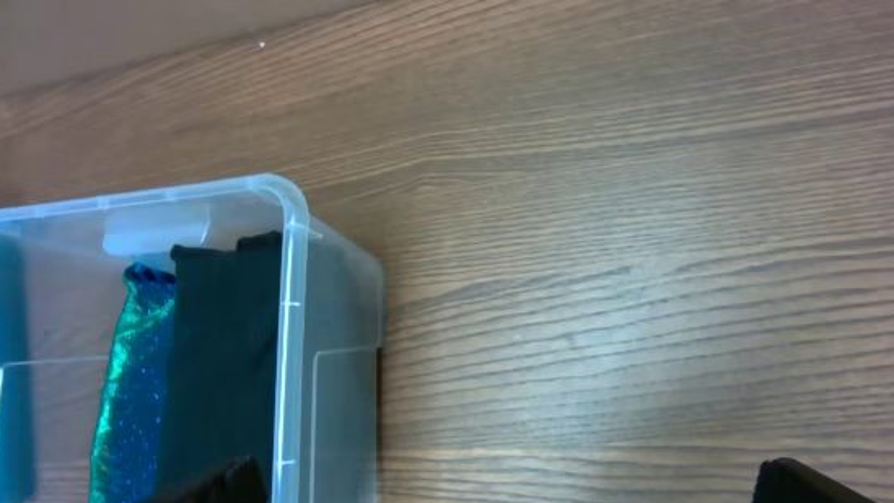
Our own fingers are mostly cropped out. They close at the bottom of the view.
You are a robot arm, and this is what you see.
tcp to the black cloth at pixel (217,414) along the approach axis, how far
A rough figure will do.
21 cm forward.

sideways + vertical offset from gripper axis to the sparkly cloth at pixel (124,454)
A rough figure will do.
You'd move 29 cm left and 21 cm down.

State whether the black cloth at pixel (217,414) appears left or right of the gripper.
I'd say left.

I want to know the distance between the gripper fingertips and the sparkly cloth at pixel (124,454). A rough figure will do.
Looks like 43 cm.

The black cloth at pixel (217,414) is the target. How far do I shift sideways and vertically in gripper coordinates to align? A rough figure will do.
Move the gripper 19 cm left and 15 cm down.

